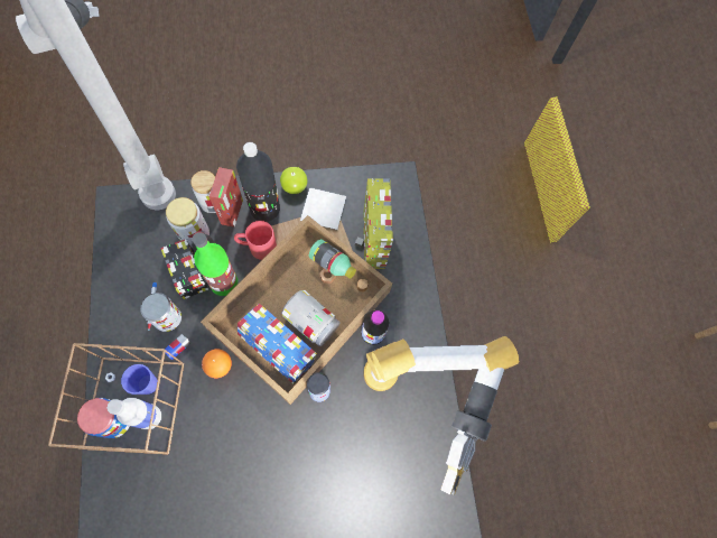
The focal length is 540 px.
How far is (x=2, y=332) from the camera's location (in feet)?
7.414

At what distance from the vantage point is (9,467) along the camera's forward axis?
2.082 metres

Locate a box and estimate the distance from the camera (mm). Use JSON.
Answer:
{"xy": [276, 343], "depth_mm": 1350}

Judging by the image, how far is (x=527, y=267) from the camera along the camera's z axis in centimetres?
247.3

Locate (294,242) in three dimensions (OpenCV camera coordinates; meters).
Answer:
(-0.178, -0.073, 1.509)

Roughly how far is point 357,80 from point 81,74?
186.7cm

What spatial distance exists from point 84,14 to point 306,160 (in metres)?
1.409

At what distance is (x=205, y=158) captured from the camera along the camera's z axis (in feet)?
8.500

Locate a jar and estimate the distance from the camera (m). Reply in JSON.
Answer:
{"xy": [100, 419], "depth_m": 1.235}

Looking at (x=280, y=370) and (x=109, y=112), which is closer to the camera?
(x=109, y=112)

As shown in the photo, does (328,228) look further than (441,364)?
Yes

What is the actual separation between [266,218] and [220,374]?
0.454 m

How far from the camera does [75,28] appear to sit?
1.035m

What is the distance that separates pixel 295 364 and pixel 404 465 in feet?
1.210

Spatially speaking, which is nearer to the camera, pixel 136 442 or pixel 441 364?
pixel 441 364

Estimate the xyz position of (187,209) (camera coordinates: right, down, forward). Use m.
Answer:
(-0.438, -0.154, 1.397)

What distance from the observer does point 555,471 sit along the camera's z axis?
7.121 feet

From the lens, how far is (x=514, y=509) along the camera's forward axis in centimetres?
211.4

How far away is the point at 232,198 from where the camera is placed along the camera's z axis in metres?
1.467
